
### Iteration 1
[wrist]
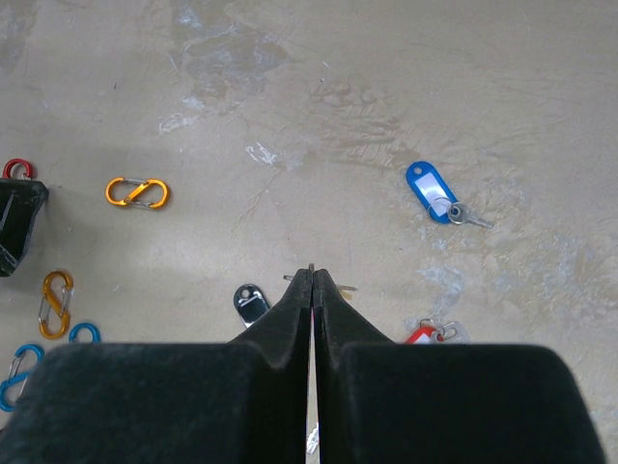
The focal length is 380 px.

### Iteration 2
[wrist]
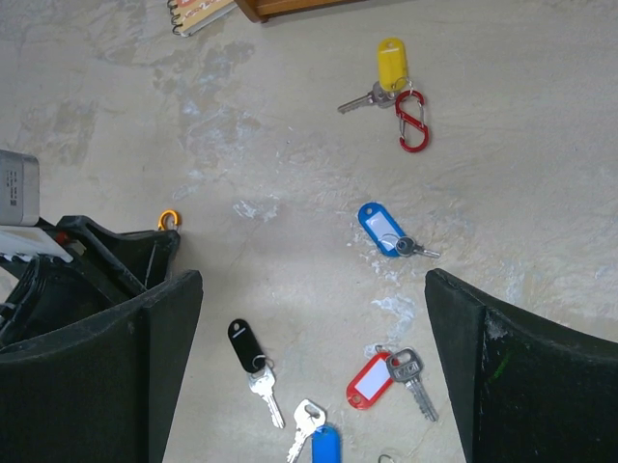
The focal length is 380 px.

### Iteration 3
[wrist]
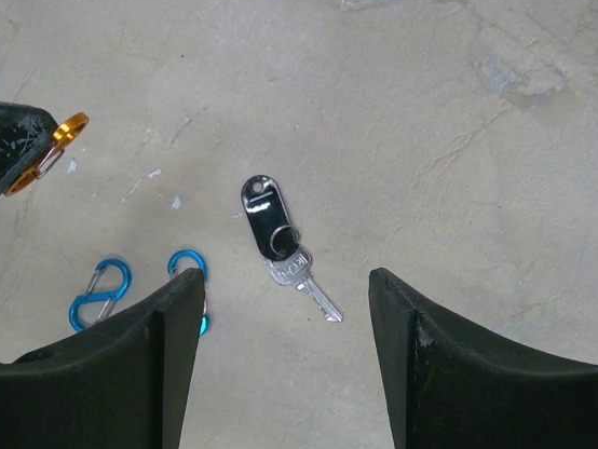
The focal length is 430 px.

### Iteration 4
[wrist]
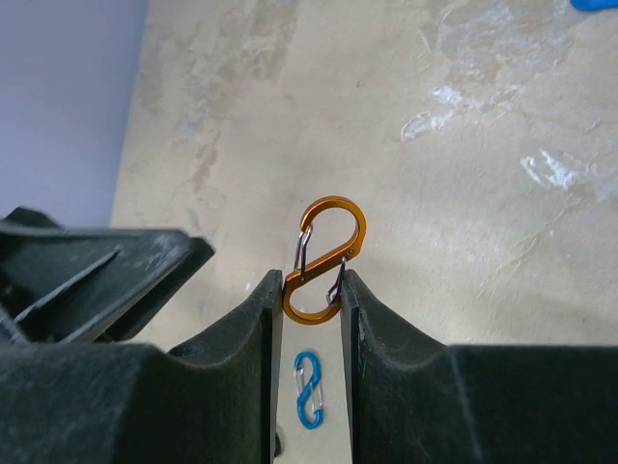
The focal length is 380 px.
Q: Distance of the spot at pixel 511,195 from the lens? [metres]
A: about 0.184 metres
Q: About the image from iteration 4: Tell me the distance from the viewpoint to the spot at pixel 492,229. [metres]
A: about 0.188 metres
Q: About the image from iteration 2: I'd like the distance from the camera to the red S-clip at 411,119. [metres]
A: about 0.297 metres
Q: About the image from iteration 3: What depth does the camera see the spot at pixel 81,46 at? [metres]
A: about 0.251 metres
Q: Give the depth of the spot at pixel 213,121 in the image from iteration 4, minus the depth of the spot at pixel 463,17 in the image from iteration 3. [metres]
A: 0.182 metres
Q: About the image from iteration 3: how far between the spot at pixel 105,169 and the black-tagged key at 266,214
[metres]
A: about 0.103 metres
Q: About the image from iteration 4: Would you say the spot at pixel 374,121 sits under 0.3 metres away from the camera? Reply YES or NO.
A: YES
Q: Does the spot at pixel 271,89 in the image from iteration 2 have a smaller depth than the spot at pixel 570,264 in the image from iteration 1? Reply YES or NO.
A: NO
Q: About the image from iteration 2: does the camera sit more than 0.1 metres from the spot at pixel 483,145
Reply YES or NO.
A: YES
